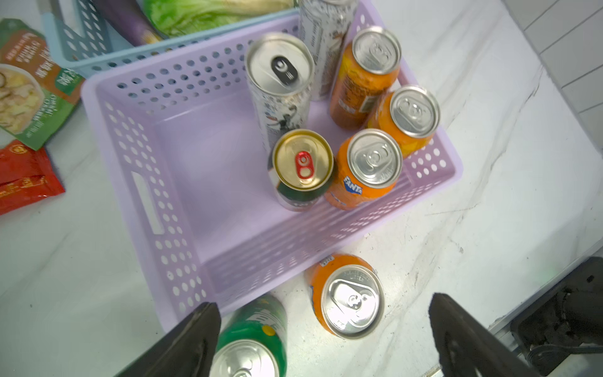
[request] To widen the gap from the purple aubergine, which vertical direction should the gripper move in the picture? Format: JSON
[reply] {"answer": "down"}
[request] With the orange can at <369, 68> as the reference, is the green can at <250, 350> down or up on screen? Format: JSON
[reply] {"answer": "down"}
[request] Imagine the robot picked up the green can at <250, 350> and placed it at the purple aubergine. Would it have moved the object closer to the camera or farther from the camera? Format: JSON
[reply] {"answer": "farther"}
